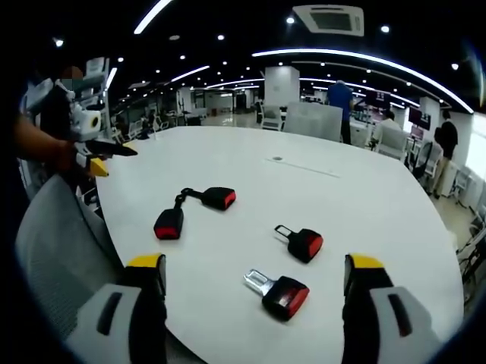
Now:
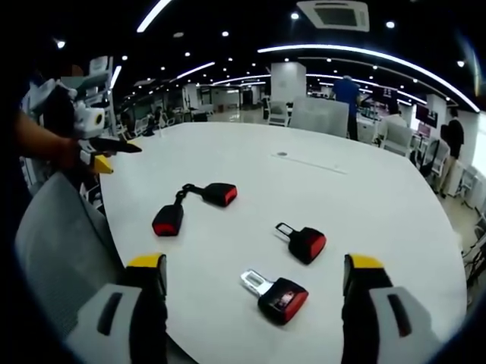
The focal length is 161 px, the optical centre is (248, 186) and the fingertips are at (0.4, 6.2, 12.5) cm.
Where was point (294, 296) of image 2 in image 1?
[296, 293]
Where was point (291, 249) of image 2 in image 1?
[290, 250]
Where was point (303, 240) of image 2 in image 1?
[301, 241]
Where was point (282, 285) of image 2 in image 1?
[285, 283]
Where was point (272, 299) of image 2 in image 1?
[276, 297]
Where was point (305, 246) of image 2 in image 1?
[304, 246]
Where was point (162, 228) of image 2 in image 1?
[164, 232]
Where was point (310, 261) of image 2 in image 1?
[308, 260]
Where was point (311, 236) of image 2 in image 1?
[309, 237]
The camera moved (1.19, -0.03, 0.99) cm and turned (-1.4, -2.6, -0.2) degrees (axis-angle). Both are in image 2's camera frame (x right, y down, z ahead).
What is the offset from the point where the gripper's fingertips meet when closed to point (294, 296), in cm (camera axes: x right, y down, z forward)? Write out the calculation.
Same point in image 1: (296, 293)
Lens distortion: too large to triangulate
Depth by eye ≈ 14.2 cm
Right of the camera ≈ 5.0 cm
Down from the camera ≈ 12.3 cm
Offset = (right, down, depth) − fingertips = (5.0, 12.3, 14.2) − (0.4, 6.2, 12.5) = (4.6, 6.1, 1.7) cm
If I closed now, would that point be between the fingertips? no
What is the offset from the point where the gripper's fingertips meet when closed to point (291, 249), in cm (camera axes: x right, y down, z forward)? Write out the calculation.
Same point in image 1: (290, 250)
Lens distortion: small
With the camera's turn undone = (290, 250) rotated by (1.4, 2.6, 0.2) degrees = (297, 246)
Parallax in x = 297 − 291 = 6 px, too small to triangulate
Depth by eye ≈ 22.1 cm
Right of the camera ≈ 6.3 cm
Down from the camera ≈ 9.5 cm
Offset = (right, down, depth) − fingertips = (6.3, 9.5, 22.1) − (0.4, 6.2, 12.5) = (5.9, 3.3, 9.6) cm
If I closed now, would that point be between the fingertips? no
